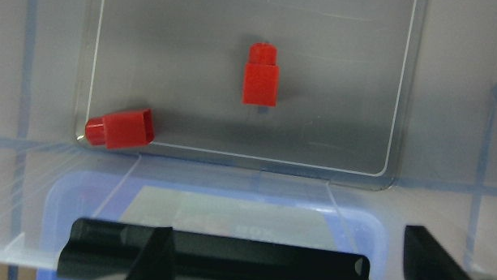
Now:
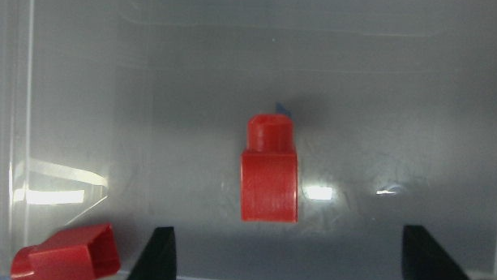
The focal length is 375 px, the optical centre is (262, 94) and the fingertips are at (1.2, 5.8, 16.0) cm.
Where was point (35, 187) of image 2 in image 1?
[97, 83]
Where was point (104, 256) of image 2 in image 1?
[147, 127]
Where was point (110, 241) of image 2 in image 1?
[150, 120]
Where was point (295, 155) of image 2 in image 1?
[278, 67]
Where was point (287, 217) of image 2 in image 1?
[270, 103]
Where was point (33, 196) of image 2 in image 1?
[95, 89]
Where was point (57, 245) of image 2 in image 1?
[122, 112]
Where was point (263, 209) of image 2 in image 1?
[257, 97]
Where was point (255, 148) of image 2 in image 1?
[254, 61]
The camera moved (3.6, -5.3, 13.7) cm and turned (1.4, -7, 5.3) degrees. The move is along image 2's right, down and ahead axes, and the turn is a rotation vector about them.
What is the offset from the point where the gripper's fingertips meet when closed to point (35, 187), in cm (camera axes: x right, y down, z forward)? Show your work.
In image 1: (97, 83)
Lens distortion: small
Corrected for the turn = (97, 83) rotated by (-1.4, 7, -5.3) degrees = (149, 105)
Disparity in x = 149 - 35 = 114 px
Pixels from centre = 149 - 262 = -113 px
Depth = (focal length × move right - pixels from centre × move ahead) / disparity = (375 × 3.6 - (-113) × 13.7) / 114 = (1350 - (-1548.1)) / 114 = 2898.1 / 114 = 25.4 cm
Right of the camera = (x - centre x) × depth / focal length = (35 - 262) × 25.4 / 375 = -15.4 cm
Down from the camera = (y - centre y) × depth / focal length = (187 - 94) × 25.4 / 375 = 6.3 cm
From the fingertips = (right, down, depth) - fingertips = (-15.4, 6.3, 25.4) - (1.2, 5.8, 16.0) = (-16.6, 0.5, 9.4) cm
Between the fingers? no
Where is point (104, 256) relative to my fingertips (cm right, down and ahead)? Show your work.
In image 1: (147, 127)
Lens distortion: small
Corrected for the turn = (147, 127) rotated by (-1.4, 7, -5.3) degrees = (199, 143)
Disparity in y = 143 - 256 = -113 px
Pixels from centre = 143 - 94 = 49 px
Depth = (focal length × move down - pixels from centre × move ahead) / disparity = (375 × (-5.3) - 49 × 13.7) / (-113) = (-1987.5 - 671.3) / (-113) = -2658.8 / (-113) = 23.5 cm
Right of the camera = (x - centre x) × depth / focal length = (104 - 262) × 23.5 / 375 = -9.9 cm
Down from the camera = (y - centre y) × depth / focal length = (256 - 94) × 23.5 / 375 = 10.2 cm
From the fingertips = (right, down, depth) - fingertips = (-9.9, 10.2, 23.5) - (1.2, 5.8, 16.0) = (-11.1, 4.4, 7.5) cm
Between the fingers? no
